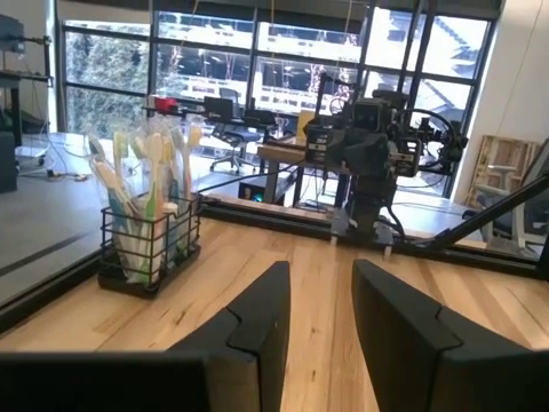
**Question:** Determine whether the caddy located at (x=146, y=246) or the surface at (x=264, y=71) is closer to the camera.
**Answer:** The caddy located at (x=146, y=246)

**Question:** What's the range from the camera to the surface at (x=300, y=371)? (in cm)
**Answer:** 36.7 centimeters

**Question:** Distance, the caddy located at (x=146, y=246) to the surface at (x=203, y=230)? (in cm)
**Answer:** 27.3 centimeters

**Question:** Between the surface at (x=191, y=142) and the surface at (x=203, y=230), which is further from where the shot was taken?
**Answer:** The surface at (x=203, y=230)

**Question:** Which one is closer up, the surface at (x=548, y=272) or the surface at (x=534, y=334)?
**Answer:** The surface at (x=534, y=334)

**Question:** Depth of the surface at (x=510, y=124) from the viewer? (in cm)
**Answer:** 395.0 centimeters

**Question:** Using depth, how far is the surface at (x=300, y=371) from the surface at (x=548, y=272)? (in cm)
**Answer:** 58.2 centimeters

